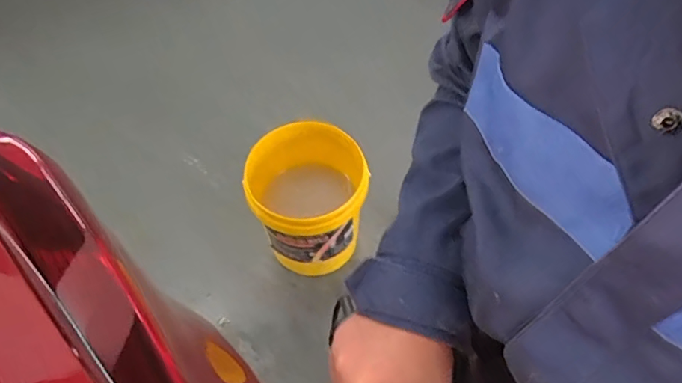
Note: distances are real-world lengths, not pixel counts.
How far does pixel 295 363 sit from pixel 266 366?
0.073m

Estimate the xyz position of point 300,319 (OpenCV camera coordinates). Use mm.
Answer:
(-112, 352, 1399)

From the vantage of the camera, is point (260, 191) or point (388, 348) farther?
point (260, 191)

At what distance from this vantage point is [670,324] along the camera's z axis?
21.9 cm

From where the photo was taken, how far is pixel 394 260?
381mm

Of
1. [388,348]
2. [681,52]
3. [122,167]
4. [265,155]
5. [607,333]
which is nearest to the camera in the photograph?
[681,52]

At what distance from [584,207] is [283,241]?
106.6 centimetres

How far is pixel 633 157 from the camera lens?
0.673ft

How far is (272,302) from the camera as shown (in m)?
1.441

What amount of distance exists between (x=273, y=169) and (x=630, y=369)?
1120mm

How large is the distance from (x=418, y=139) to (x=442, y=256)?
110 mm

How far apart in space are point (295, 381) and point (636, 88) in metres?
1.214

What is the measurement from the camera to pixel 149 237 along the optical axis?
1.602 m

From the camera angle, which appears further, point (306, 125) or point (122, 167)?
point (122, 167)

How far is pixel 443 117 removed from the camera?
419 millimetres

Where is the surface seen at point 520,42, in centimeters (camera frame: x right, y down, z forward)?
(9.3, -7.7, 26.2)

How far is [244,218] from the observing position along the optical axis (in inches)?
68.94

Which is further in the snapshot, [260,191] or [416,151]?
[260,191]

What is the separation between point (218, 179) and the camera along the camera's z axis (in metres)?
1.730

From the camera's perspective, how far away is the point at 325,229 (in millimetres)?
1171

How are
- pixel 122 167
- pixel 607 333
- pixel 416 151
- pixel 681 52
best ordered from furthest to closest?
pixel 122 167 → pixel 416 151 → pixel 607 333 → pixel 681 52

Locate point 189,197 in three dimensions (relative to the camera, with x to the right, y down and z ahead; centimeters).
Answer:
(-50.1, 1.9, 167.8)

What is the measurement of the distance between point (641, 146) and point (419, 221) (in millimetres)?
198
